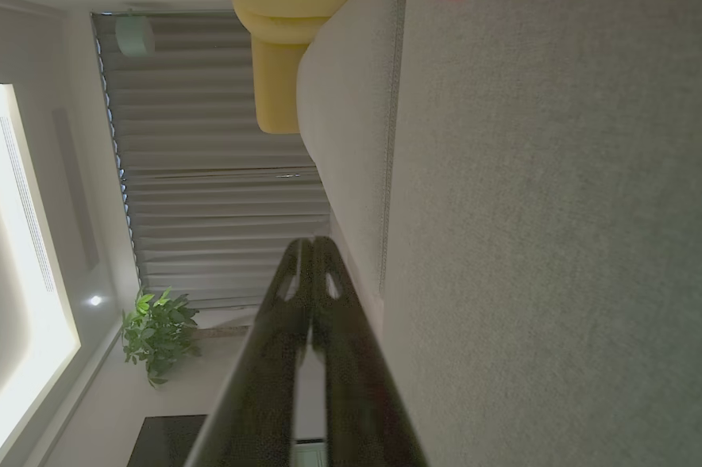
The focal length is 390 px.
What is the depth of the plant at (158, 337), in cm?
330.6
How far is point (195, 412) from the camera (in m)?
3.009
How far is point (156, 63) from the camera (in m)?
3.397
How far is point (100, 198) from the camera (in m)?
3.754
